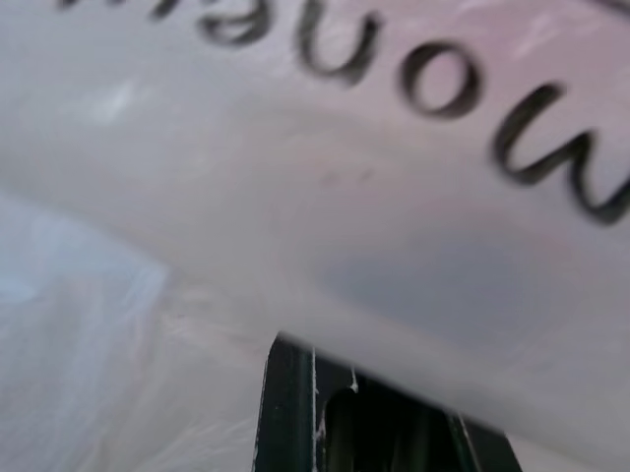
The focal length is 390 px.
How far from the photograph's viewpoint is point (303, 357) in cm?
6.6

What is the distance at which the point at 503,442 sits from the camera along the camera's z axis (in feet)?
0.197

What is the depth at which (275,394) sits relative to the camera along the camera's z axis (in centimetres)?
6.2

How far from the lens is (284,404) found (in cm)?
6.0

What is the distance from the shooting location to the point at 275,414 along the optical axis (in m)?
0.059

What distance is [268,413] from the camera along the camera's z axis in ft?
0.195

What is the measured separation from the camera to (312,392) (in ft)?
0.202
